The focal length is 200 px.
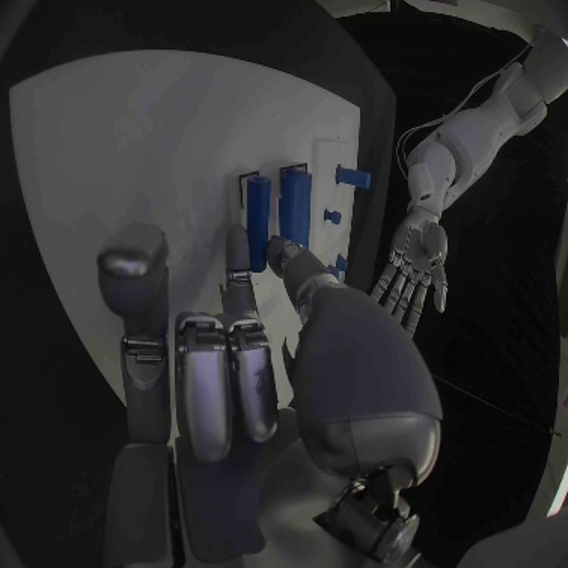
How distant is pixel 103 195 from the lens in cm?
7.0

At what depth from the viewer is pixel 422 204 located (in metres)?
0.317

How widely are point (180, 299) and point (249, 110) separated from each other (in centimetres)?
11.8

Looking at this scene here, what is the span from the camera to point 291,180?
14.8 centimetres

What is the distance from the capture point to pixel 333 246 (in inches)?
12.27

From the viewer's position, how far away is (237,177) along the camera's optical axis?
13.6 cm

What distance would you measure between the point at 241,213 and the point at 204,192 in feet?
0.118

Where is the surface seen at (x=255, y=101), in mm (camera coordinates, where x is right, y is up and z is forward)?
(-21, 111, 129)

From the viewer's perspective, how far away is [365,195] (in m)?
0.414

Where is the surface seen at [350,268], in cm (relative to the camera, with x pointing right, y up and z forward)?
(14.9, 2.8, 44.2)

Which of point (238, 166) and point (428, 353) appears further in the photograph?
point (428, 353)

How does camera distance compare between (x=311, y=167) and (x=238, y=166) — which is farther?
(x=311, y=167)

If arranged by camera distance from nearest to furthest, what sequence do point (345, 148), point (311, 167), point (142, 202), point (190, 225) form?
point (142, 202), point (190, 225), point (311, 167), point (345, 148)

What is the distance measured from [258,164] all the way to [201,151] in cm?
5.2

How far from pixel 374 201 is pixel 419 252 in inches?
8.94

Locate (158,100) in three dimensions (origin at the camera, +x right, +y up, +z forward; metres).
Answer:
(-0.065, 0.079, 0.078)

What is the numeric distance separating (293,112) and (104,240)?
0.172m

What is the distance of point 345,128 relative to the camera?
257 mm

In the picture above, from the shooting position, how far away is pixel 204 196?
0.119 m

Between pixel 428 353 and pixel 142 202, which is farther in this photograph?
pixel 428 353

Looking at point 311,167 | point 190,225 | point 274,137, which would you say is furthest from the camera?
point 311,167

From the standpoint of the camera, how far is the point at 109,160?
68 mm

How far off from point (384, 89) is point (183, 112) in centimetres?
53.7
